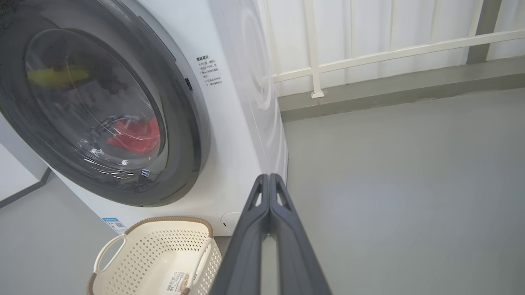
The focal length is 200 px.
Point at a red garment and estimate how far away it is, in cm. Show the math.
Location: (137, 137)
Opposite edges: (132, 122), (134, 152)
Size in the image = sqrt((134 - 132)^2 + (152 - 122)^2) = 30 px
Actual size: about 7.9 cm
Distance = focal length * actual size / size in the image = 200 * 7.9 / 30 = 52.7 cm
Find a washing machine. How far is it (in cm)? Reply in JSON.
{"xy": [123, 119], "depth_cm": 51.6}
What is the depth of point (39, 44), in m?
0.34
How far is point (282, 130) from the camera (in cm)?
73.8
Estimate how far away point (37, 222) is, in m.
0.95
